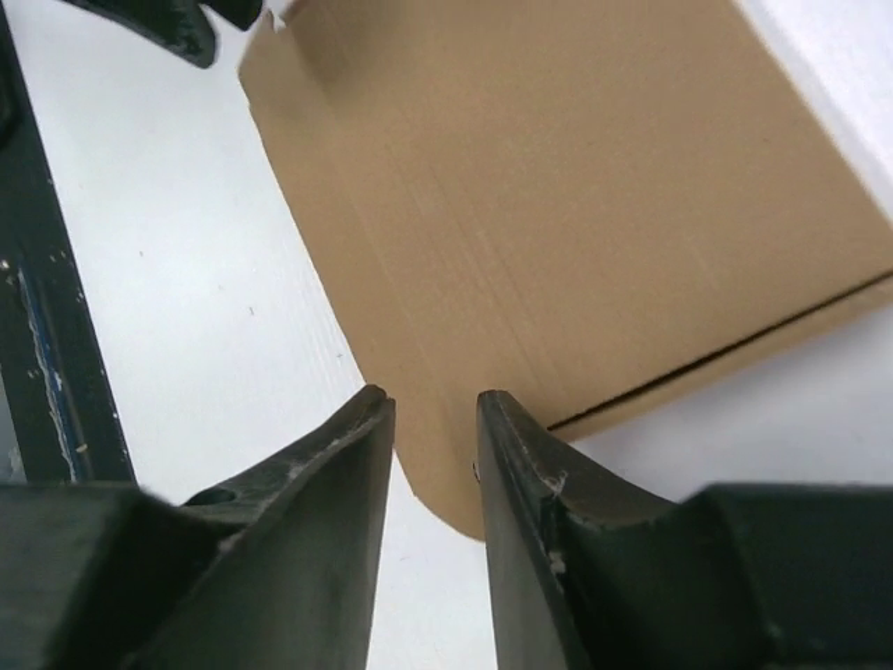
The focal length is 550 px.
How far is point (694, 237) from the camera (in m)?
0.15
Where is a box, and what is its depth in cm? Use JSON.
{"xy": [583, 208], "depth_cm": 16.2}
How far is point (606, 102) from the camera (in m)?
0.16
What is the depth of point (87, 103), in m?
0.36
